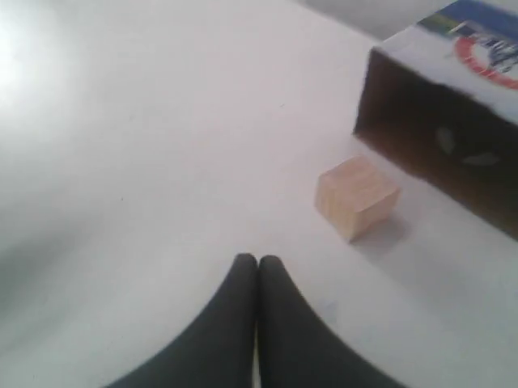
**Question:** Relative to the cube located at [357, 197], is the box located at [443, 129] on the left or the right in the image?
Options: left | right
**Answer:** right

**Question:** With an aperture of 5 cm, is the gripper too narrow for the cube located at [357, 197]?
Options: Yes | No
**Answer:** Yes

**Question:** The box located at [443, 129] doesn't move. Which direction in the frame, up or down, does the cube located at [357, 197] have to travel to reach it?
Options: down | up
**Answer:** up

